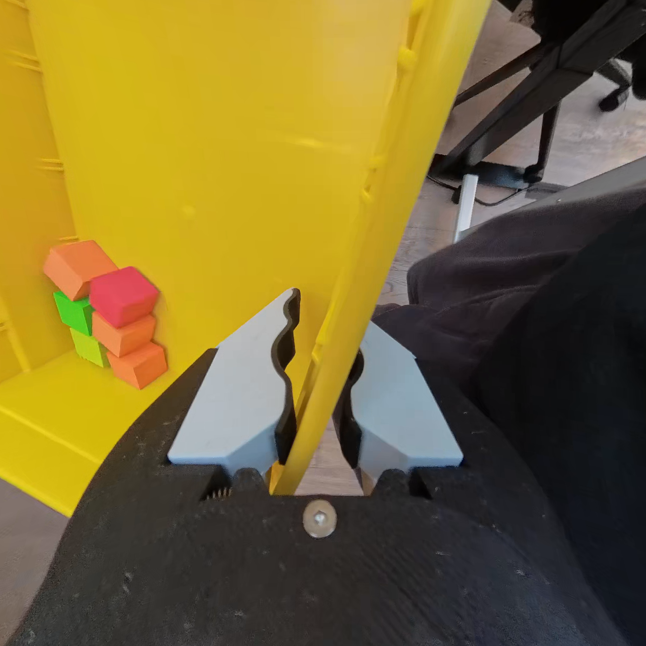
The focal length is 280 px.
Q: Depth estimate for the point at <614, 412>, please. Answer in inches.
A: 5.0 inches
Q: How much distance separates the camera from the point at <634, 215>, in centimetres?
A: 16.2 centimetres
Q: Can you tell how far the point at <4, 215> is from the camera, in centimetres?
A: 16.4 centimetres
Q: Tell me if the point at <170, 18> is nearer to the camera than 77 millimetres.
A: no
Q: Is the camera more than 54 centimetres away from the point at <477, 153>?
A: yes
